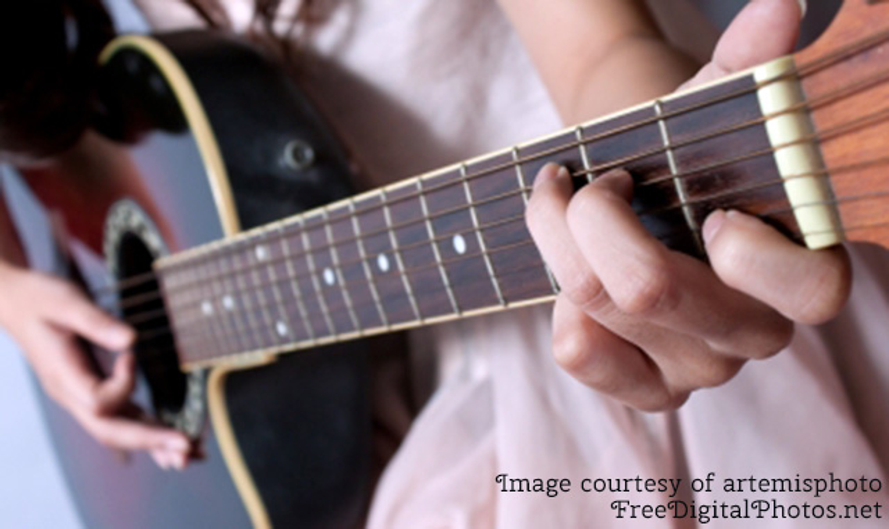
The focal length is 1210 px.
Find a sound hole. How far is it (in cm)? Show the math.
Position in the image: (150, 326)
Edges: (125, 233), (172, 414)
Apparent size = √((172 - 125)² + (414 - 233)²) = 187 px
Real size ≈ 9.8 cm
Distance from the camera = focal length × real size / apparent size = 1210 × 9.8 / 187 = 63.4 cm
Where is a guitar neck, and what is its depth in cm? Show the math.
Position in the image: (484, 225)
Edges: (172, 320), (811, 131)
Apparent size = √((811 - 172)² + (320 - 131)²) = 666 px
Real size ≈ 23.7 cm
Distance from the camera = focal length × real size / apparent size = 1210 × 23.7 / 666 = 43.1 cm
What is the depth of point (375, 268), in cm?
47.1
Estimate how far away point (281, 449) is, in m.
0.566
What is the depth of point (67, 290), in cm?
66.1
